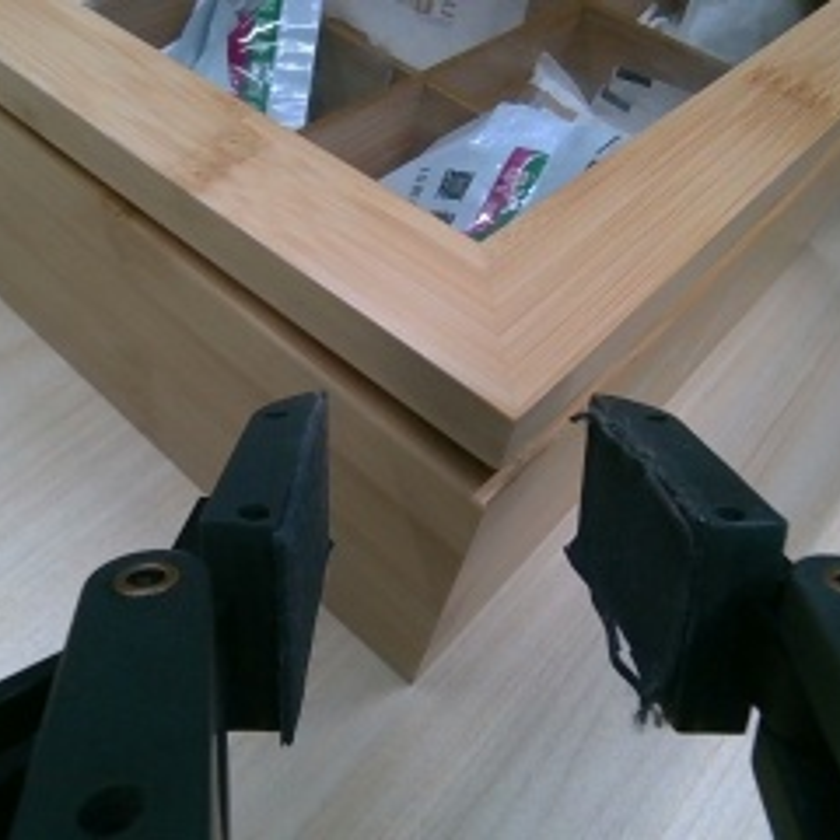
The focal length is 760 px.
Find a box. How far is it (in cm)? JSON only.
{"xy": [190, 236], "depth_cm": 12.2}
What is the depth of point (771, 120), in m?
0.15
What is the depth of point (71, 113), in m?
0.13
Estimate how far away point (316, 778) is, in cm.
15.0
